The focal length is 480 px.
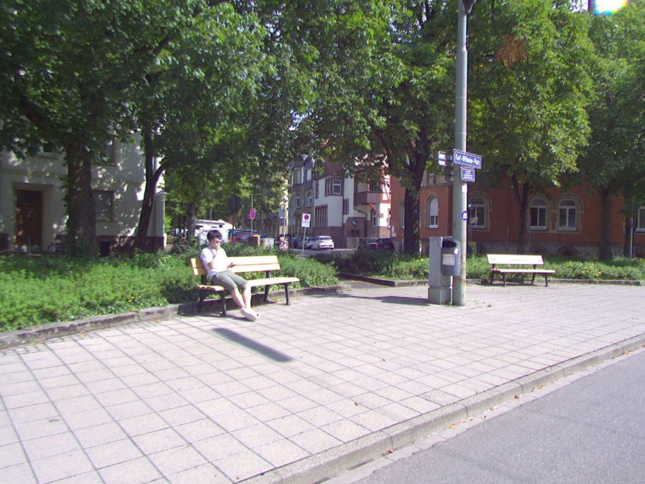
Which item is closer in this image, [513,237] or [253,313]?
[253,313]

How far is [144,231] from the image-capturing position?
27.7 m

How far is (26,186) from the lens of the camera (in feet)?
78.6

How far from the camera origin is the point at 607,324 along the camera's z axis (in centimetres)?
829

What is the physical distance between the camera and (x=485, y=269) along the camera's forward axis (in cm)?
1404

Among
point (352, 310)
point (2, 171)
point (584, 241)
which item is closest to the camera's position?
point (352, 310)

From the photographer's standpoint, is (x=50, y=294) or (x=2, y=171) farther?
(x=2, y=171)

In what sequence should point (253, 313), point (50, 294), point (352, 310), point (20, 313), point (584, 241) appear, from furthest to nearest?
1. point (584, 241)
2. point (352, 310)
3. point (253, 313)
4. point (50, 294)
5. point (20, 313)

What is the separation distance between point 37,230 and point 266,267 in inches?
837

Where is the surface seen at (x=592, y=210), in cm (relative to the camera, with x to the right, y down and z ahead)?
(1919, -213, 3416)

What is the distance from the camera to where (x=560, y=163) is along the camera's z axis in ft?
48.5

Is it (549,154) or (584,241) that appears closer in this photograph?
(549,154)

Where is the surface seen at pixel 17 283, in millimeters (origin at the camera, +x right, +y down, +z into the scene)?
(-3809, 507, 5961)

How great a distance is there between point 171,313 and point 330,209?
5247 cm

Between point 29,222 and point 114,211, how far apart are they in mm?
4131

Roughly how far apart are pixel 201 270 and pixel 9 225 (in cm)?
2071

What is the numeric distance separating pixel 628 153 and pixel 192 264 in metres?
18.1

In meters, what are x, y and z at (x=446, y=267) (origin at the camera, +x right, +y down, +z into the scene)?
(2.45, 0.47, 9.42)

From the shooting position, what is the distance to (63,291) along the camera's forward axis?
632cm

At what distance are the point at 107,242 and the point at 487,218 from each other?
25547mm

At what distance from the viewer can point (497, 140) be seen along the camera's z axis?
18601mm

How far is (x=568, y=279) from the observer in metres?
14.9

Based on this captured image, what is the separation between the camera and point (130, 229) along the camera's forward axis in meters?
27.3
